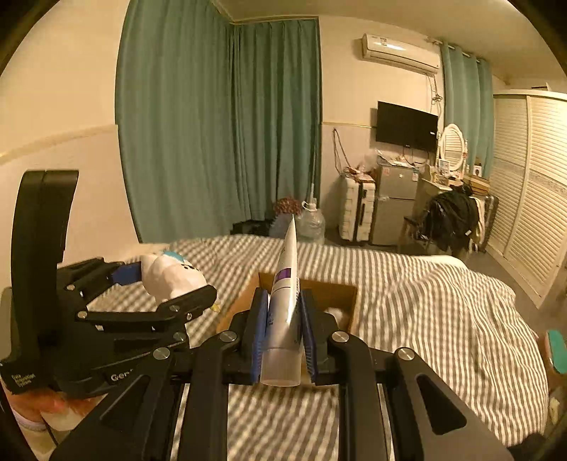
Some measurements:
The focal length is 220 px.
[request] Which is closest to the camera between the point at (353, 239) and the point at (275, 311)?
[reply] the point at (275, 311)
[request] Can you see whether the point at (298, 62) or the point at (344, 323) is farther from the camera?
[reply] the point at (298, 62)
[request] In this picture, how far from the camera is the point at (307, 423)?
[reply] approximately 9.3 inches
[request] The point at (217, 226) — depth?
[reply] approximately 74.3 inches
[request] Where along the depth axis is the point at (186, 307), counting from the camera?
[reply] approximately 4.8 inches
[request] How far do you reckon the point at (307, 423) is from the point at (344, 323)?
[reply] approximately 7.8 inches
